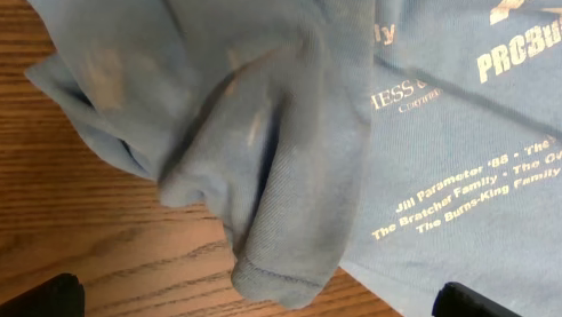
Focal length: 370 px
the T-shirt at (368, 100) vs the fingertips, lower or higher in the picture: Higher.
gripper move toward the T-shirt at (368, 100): 4 cm right, 3 cm up and 7 cm forward.
